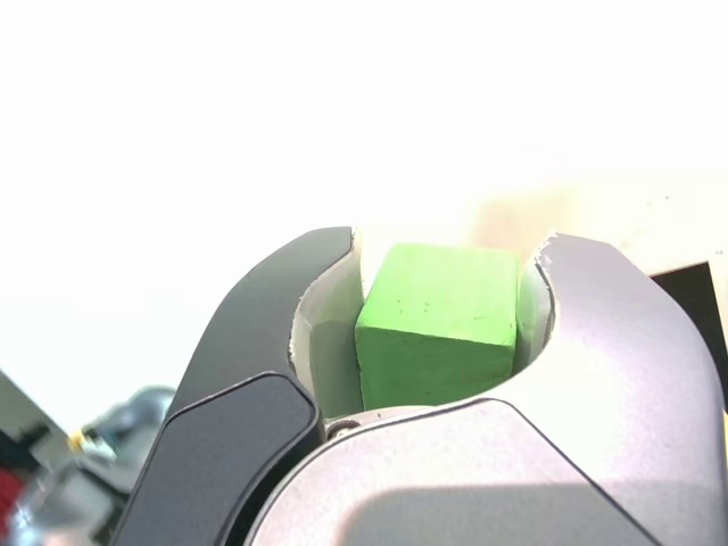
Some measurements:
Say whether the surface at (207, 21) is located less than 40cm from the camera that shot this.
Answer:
yes
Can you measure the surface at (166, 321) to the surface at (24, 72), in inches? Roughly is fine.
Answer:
7in
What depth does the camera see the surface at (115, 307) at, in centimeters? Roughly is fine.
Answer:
34cm
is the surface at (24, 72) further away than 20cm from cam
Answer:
yes
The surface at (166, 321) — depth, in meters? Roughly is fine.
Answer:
0.33m
